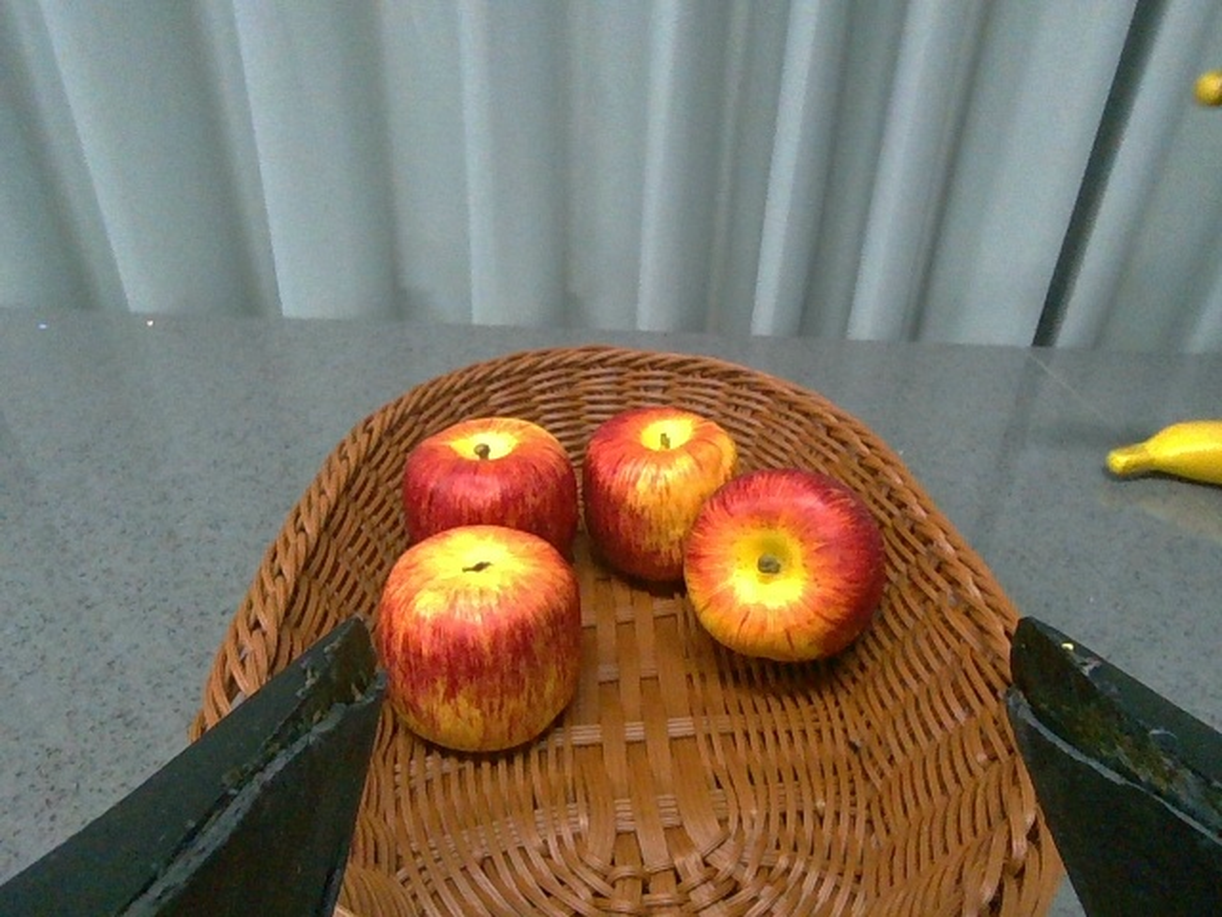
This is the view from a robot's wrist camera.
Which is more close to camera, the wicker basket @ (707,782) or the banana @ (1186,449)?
wicker basket
